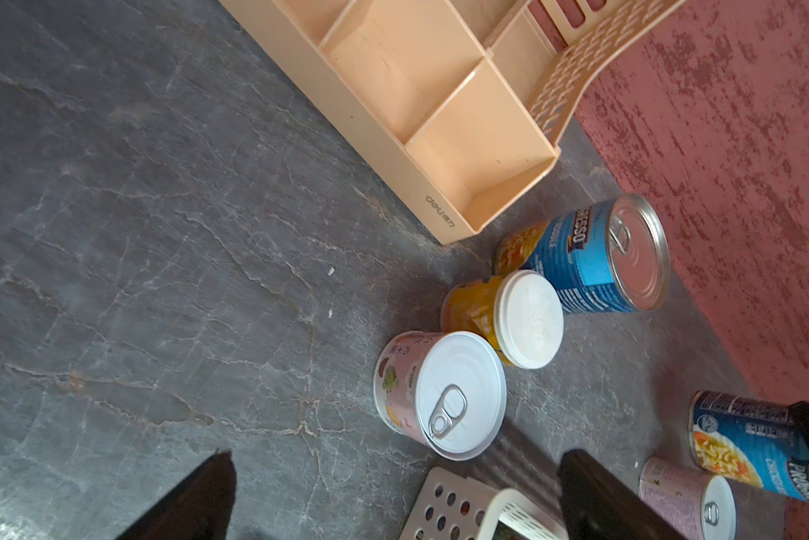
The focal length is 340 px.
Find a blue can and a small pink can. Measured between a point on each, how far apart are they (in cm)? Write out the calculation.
Blue can: at (599, 250), depth: about 24.1 cm
Small pink can: at (438, 373), depth: about 21.5 cm
Gap in the image plane: about 14.0 cm
Depth gap = 24.1 - 21.5 = 2.6 cm
Distance = sqrt(gap in the image plane^2 + depth gap^2) = sqrt(14.0^2 + 2.6^2) = 14.2 cm
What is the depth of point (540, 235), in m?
0.292
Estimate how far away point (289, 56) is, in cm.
23.4
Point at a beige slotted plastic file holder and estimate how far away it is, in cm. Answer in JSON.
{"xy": [418, 60], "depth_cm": 24.5}
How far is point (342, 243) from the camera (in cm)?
25.8
